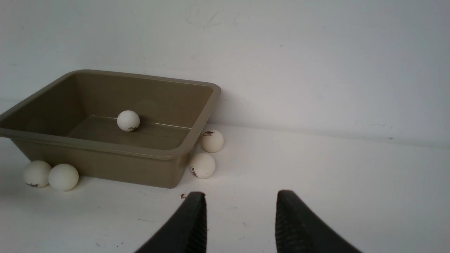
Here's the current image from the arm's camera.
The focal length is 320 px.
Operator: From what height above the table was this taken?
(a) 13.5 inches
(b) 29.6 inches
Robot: a
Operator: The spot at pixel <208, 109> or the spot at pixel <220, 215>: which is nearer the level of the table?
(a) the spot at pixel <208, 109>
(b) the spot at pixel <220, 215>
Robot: b
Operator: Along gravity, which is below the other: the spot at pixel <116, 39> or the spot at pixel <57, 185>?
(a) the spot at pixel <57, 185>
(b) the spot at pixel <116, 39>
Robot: a
